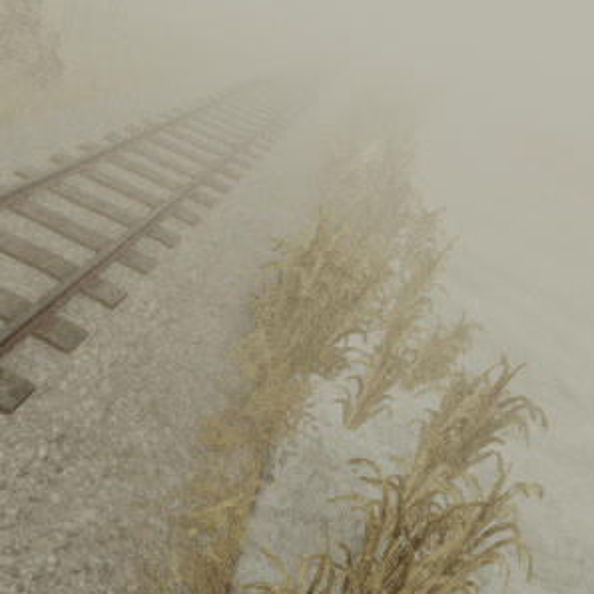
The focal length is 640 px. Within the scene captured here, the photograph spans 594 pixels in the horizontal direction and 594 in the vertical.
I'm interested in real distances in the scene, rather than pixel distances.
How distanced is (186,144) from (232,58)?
1683cm

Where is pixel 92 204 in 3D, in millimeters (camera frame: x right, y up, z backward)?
(-2832, 1291, -8359)

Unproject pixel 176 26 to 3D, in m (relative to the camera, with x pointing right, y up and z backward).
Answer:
(-5.77, 12.93, -28.56)

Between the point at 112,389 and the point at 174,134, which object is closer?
the point at 112,389

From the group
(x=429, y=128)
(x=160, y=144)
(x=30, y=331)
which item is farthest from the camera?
(x=429, y=128)

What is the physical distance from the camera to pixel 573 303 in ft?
57.4

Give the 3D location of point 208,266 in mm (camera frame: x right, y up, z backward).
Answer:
(-1260, 458, -8689)

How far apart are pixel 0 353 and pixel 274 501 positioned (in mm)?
3037

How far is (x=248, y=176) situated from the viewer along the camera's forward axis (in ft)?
40.9

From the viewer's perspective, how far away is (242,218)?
1071 cm

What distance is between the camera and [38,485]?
456 cm

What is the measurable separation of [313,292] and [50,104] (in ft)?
24.6

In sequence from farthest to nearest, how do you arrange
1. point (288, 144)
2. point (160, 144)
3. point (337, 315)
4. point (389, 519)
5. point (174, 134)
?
point (288, 144), point (174, 134), point (160, 144), point (337, 315), point (389, 519)

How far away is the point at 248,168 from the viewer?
42.2ft

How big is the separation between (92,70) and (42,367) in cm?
1182

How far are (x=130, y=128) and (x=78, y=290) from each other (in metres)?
6.40

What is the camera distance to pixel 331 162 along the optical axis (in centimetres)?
1501

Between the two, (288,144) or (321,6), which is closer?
(288,144)

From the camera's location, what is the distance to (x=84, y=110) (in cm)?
1240

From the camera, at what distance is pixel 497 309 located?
14.7 metres

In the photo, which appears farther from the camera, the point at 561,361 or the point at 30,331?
the point at 561,361

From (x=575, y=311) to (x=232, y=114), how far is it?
9734 millimetres

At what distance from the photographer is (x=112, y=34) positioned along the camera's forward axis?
2120 cm
